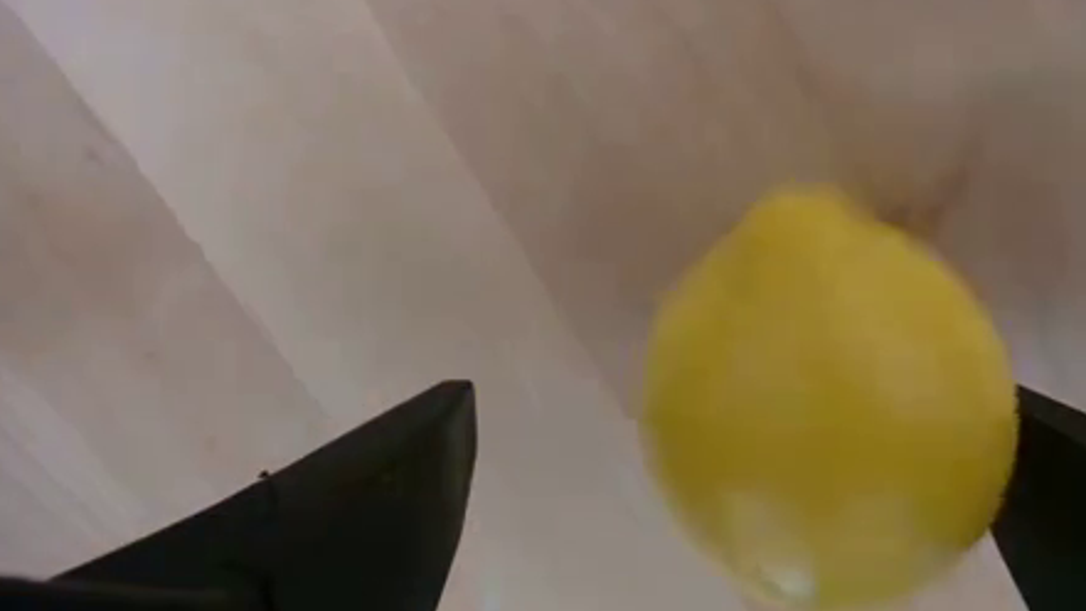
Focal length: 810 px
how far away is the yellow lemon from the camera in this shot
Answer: 8.3 cm
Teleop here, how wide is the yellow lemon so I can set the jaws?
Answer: 4.4 cm
